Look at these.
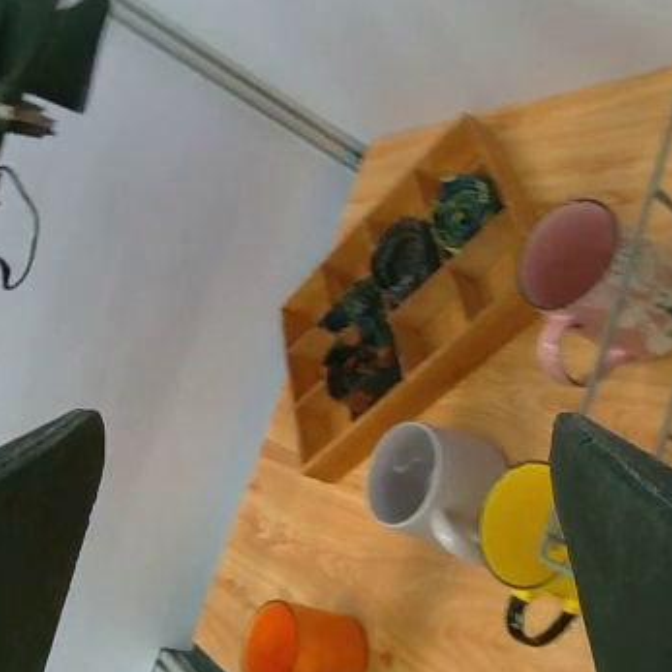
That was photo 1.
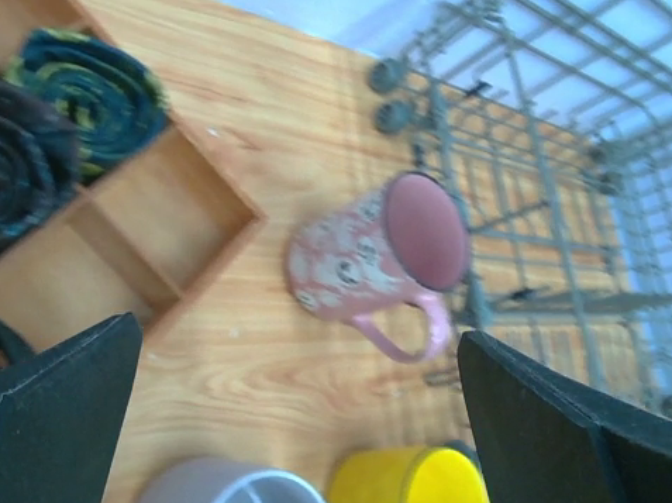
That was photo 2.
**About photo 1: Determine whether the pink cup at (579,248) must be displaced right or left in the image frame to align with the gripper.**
Left

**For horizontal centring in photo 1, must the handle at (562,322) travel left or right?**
Left

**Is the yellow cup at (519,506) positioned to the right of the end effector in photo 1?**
Yes

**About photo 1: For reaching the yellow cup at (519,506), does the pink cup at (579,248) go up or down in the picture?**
Down

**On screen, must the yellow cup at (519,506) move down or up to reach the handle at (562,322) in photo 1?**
Up

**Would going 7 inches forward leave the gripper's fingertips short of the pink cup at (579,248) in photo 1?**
Yes

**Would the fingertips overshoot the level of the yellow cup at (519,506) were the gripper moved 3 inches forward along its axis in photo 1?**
No

